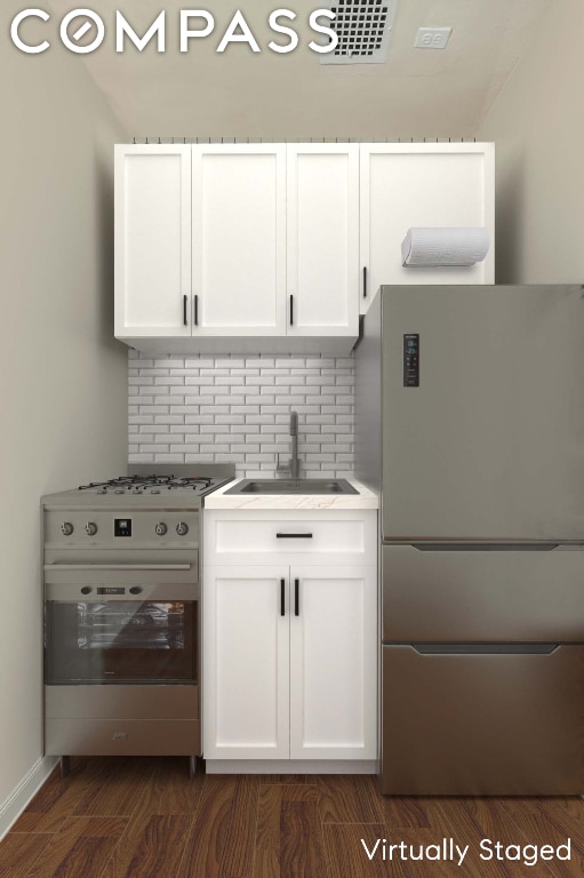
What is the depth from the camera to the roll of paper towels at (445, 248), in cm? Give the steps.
Opposite edges: (401, 248), (489, 248)
True size parallel to the image plane ≈ 35.4 cm
Size in the image = 489 - 401 = 88 px
Focal length ≈ 610 px
Depth = focal length * true size / size in the image = 610 * 35.4 / 88 = 245.4 cm
